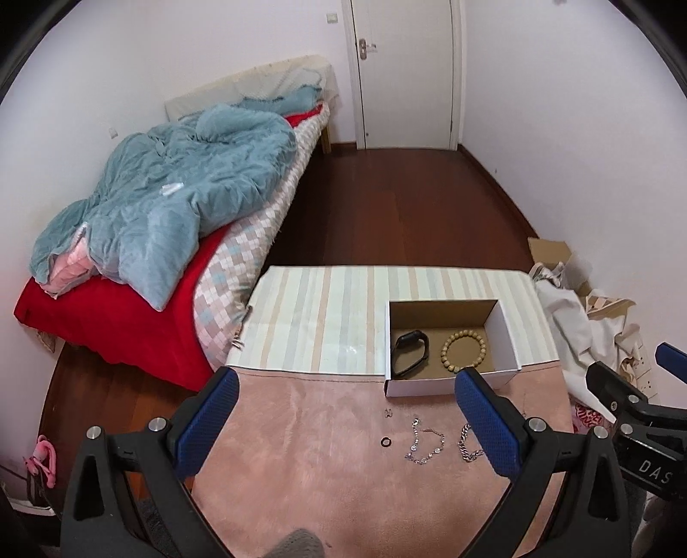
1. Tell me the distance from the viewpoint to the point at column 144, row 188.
That's 79.7 cm.
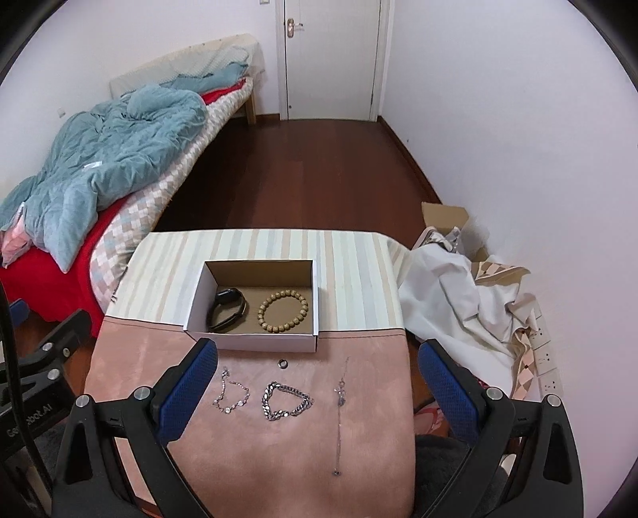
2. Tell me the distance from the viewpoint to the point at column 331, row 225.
That's 115.0 cm.
